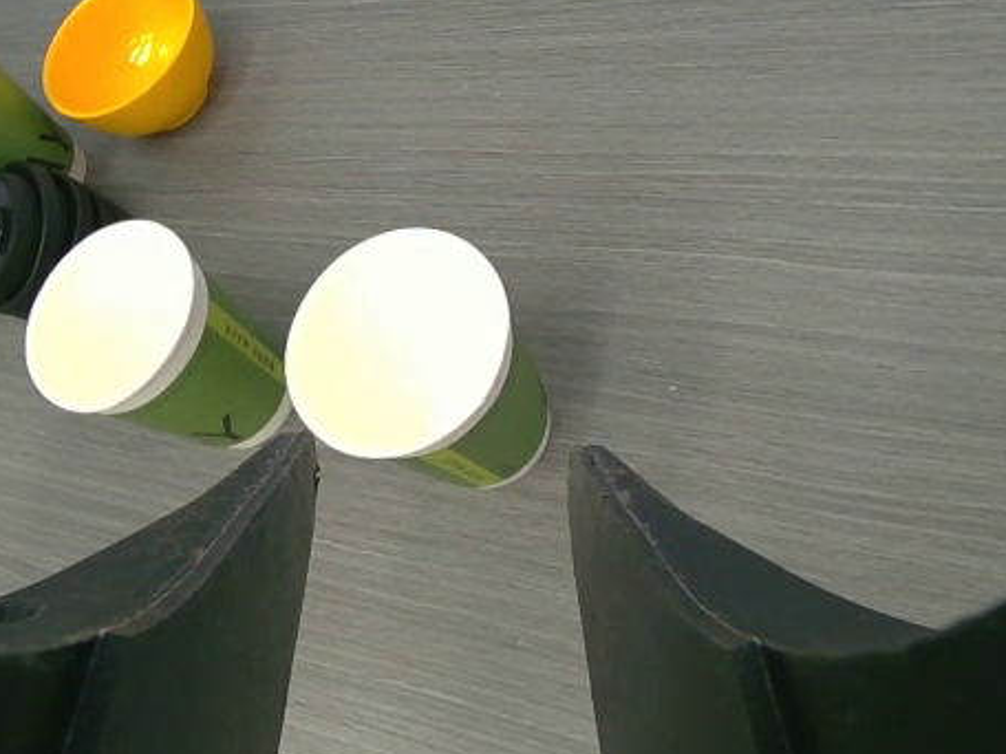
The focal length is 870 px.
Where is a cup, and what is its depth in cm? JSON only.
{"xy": [413, 371], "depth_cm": 30.8}
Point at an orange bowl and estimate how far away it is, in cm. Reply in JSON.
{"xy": [129, 62], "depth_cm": 56.3}
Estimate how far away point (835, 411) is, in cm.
35.4
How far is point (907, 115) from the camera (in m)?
0.388
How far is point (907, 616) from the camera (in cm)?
31.8
